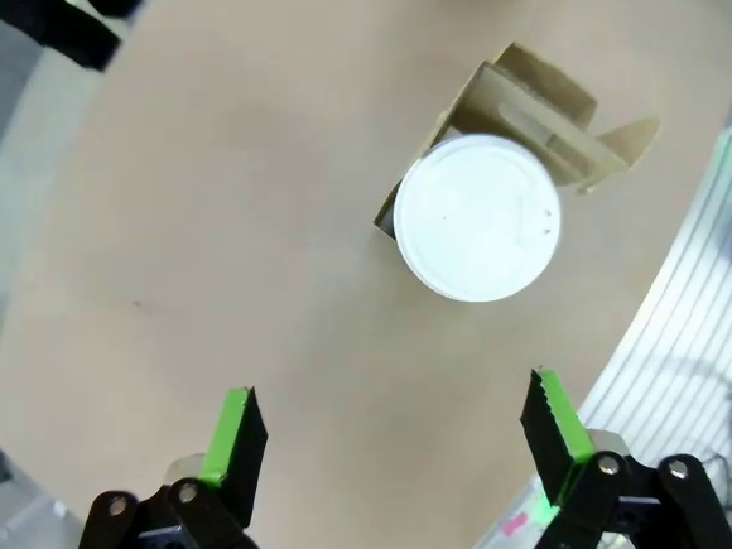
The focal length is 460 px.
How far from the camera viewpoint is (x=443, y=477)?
423mm

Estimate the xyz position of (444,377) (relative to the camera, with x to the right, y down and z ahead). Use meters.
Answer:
(0.074, 0.096, 0.416)

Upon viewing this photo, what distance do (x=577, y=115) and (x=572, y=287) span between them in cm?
16.0

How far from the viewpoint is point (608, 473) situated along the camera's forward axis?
3.19 inches

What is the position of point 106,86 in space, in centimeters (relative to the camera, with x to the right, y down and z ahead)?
(-28.3, -20.5, 41.5)

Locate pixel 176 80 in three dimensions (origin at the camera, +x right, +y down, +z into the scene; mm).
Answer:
(-193, -198, 411)

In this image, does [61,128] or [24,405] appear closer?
[24,405]

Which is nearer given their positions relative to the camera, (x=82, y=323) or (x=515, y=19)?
(x=515, y=19)

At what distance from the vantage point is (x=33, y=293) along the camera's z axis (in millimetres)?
439

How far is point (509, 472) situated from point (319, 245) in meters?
0.29

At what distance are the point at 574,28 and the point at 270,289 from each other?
1.311 ft

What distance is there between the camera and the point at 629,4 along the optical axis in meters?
0.38

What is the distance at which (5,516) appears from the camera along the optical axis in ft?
4.84

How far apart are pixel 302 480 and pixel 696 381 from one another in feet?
1.84

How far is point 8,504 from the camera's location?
1.47 meters

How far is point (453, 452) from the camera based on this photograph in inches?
16.56

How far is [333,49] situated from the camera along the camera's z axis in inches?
15.74

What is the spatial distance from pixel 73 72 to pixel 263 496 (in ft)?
5.51

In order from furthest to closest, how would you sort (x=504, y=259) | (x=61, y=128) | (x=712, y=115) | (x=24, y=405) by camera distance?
(x=61, y=128)
(x=24, y=405)
(x=712, y=115)
(x=504, y=259)

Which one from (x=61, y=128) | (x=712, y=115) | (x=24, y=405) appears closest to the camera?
(x=712, y=115)

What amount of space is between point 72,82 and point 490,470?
179.6 cm

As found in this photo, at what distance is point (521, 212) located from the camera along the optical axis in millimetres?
220

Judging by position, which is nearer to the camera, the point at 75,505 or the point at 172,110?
the point at 172,110
